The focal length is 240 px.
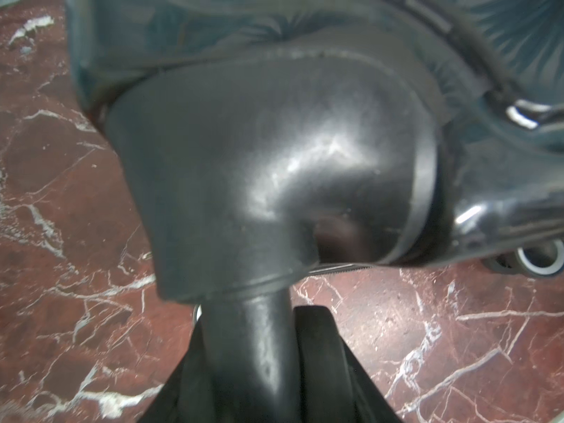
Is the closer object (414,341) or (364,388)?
(364,388)

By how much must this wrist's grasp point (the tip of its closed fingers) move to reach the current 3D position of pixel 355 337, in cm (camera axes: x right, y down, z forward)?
(8.8, 8.3, 17.8)

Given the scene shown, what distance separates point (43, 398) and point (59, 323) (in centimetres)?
6.7

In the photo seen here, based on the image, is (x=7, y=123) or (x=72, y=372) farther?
(x=7, y=123)

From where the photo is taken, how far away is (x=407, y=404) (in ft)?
0.891

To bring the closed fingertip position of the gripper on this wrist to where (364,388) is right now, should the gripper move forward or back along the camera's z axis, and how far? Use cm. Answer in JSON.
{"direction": "back", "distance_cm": 3.1}

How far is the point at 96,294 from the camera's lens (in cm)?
23.9

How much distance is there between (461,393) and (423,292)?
0.109m

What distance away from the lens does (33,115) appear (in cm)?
25.5

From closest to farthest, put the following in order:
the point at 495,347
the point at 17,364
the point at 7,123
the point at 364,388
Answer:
the point at 364,388 < the point at 17,364 < the point at 7,123 < the point at 495,347

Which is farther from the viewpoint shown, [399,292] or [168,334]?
[399,292]

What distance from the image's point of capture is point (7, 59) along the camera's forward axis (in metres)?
0.260

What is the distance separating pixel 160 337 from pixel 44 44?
35.7cm

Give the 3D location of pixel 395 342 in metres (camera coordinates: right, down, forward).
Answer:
(0.128, 0.140, 0.279)

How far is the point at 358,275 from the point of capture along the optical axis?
11.23 inches

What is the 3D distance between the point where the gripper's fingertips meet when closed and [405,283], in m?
0.250

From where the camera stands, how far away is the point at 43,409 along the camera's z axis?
0.217 meters

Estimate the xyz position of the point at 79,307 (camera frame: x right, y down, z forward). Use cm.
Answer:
(-21.4, 9.4, 23.4)

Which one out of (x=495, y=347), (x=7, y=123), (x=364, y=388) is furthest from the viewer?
(x=495, y=347)

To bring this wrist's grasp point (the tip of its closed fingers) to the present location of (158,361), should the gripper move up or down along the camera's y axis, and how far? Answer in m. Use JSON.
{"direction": "down", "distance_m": 0.097}

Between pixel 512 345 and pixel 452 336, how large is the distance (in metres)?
0.076

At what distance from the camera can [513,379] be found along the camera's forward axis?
294 mm

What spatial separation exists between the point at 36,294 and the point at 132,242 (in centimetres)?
10.6

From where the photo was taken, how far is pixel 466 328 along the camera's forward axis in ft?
0.968

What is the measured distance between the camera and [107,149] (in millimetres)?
262

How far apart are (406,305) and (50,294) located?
0.392 metres

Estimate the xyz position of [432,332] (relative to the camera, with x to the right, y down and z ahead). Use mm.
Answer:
(174, 131, 288)
